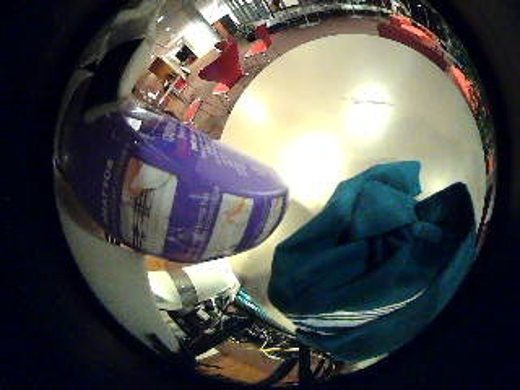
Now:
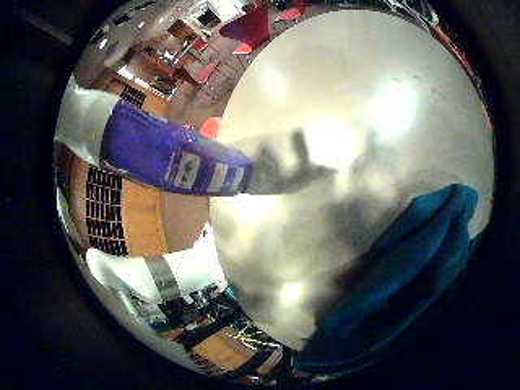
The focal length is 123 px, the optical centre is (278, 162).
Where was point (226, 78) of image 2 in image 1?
[209, 116]
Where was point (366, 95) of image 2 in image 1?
[304, 128]
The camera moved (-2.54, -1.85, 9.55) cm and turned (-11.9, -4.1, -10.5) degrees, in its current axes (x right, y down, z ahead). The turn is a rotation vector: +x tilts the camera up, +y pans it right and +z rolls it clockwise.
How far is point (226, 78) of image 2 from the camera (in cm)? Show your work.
In image 1: (209, 116)
Lens distortion: too large to triangulate
Depth ≈ 165.7 cm
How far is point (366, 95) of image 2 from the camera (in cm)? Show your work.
In image 1: (304, 128)
Lens distortion: too large to triangulate
Depth ≈ 11.8 cm
